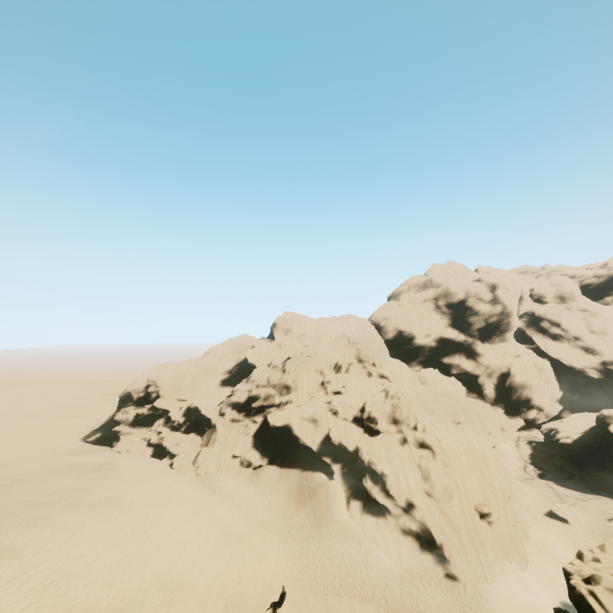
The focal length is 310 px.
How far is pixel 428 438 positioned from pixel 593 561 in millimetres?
20988

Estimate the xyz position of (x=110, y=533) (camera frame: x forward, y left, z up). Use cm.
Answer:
(2736, 1748, -2031)

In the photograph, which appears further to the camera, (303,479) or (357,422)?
(357,422)

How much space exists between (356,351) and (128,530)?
47.2 meters

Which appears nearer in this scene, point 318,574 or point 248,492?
point 318,574

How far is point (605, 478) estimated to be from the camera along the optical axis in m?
46.3

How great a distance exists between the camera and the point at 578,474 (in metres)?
49.7

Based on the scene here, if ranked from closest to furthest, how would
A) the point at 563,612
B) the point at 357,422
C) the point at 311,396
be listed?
the point at 563,612 < the point at 357,422 < the point at 311,396

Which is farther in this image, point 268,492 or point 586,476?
point 586,476

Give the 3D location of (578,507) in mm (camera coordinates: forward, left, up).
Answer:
(41750, -36988, -27333)

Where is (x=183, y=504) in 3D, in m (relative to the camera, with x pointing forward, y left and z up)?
(35.72, 14.34, -23.05)

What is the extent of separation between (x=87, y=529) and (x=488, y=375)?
7846cm

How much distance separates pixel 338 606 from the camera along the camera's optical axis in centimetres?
1861

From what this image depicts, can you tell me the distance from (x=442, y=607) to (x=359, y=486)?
45.6ft

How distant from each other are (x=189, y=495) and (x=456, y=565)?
99.5 ft

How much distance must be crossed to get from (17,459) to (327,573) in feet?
212

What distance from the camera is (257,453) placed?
48.9 m

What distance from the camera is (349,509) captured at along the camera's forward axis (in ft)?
115

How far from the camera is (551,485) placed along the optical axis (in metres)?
47.6

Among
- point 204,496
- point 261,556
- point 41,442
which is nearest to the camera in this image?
point 261,556

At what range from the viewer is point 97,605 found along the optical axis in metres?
19.7

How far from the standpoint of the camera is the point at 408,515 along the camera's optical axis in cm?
3167

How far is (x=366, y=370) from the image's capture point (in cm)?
6359
